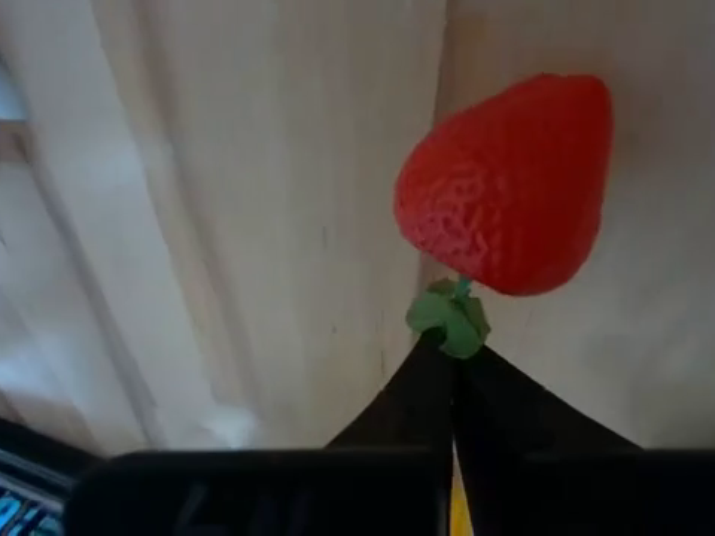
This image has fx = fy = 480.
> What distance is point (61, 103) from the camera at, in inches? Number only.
6.1
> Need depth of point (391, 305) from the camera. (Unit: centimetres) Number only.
15.2
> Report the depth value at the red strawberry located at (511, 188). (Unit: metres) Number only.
0.076
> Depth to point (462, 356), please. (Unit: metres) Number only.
0.089
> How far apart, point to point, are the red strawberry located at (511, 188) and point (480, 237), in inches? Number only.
0.4
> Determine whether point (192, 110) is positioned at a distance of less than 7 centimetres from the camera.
no
